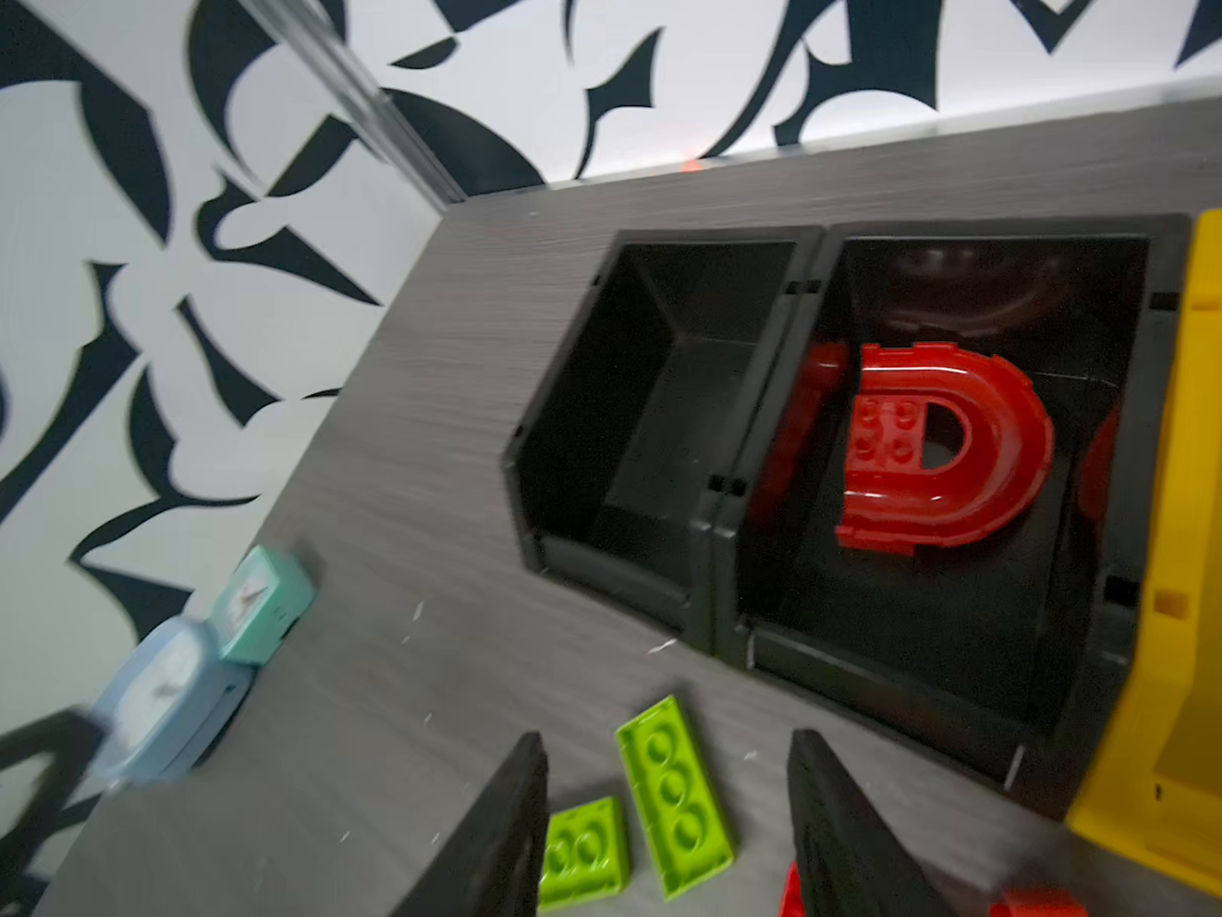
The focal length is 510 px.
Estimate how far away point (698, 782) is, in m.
0.22
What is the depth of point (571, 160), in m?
0.53
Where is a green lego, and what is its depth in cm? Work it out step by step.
Position in the image: (690, 845)
Endpoints: (638, 808), (709, 785)
Size in pixels = √((709 - 638)² + (808 - 785)²) = 75 px
Real size ≈ 3.3 cm
Distance = focal length · real size / size in pixels = 510 · 3.3 / 75 = 22.4 cm
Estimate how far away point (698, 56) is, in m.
0.39
